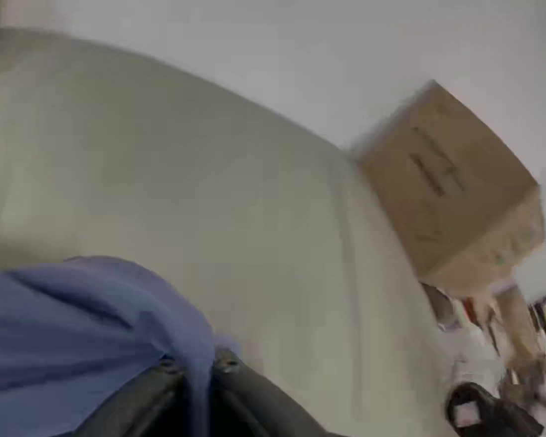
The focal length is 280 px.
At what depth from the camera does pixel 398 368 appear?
1.748ft

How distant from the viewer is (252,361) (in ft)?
1.105

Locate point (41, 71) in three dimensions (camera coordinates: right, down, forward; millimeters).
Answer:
(-489, -349, 428)

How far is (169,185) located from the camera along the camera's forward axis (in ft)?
1.450

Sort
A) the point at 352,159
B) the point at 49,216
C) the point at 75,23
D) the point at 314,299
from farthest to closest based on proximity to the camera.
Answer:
the point at 352,159, the point at 75,23, the point at 314,299, the point at 49,216

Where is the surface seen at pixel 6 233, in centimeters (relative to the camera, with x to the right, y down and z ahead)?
(-30.3, 1.4, 22.5)

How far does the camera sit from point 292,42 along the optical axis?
812mm

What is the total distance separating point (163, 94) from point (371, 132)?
32.88 inches

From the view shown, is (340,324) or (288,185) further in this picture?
(288,185)

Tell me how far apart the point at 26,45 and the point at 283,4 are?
0.748m

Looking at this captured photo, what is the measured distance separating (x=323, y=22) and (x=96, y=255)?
0.908 metres

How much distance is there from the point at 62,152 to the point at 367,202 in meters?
0.945

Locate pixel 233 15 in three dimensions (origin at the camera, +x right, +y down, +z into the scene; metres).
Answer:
(-0.080, -0.615, 0.720)

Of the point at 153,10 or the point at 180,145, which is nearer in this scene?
the point at 180,145

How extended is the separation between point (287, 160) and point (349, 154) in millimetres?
503

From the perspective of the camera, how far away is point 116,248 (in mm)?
314

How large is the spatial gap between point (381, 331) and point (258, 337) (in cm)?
34.0

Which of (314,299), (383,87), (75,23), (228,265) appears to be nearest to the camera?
(228,265)

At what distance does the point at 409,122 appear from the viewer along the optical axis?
43.64 inches

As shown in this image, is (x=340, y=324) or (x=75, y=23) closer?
(x=340, y=324)

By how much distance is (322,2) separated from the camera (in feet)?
2.357

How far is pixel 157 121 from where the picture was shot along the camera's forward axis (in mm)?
542

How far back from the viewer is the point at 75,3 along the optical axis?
1.816 ft
